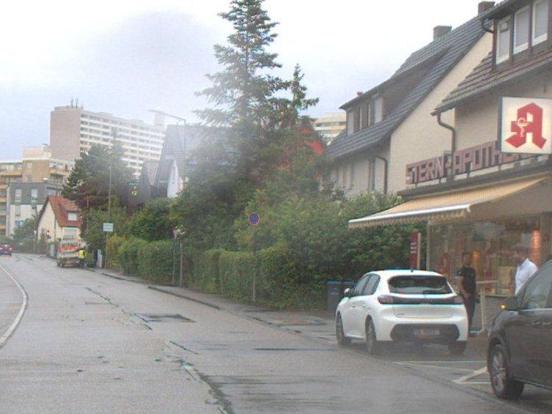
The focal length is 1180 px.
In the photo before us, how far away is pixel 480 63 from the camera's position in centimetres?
3672

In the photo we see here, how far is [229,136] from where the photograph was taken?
5994cm

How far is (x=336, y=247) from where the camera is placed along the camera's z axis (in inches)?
1520

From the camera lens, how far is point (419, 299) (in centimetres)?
2103

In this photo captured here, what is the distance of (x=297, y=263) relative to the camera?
3887 centimetres

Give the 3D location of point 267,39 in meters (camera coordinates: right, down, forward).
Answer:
(-0.49, -7.81, 58.83)

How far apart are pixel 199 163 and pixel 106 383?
138 feet

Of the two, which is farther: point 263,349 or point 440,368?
point 263,349

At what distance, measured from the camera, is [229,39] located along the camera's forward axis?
58.3 meters

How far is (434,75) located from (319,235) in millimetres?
9951

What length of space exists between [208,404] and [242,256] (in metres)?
30.0

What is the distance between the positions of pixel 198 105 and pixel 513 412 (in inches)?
1804

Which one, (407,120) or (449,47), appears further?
(449,47)

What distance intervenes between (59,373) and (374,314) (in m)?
6.80

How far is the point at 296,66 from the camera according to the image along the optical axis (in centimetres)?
6113

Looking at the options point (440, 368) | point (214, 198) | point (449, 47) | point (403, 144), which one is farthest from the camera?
point (214, 198)

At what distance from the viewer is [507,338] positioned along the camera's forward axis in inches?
574

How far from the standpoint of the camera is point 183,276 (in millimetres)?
60410

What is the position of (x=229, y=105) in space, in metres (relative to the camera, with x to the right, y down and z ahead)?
(-2.30, -4.75, 58.57)

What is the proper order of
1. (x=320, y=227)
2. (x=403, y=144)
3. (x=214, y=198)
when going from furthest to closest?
(x=214, y=198)
(x=403, y=144)
(x=320, y=227)

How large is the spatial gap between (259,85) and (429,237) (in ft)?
85.5

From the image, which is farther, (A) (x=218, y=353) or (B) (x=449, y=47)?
(B) (x=449, y=47)

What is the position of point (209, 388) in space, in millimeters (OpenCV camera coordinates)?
(-843, 2195, 14933)
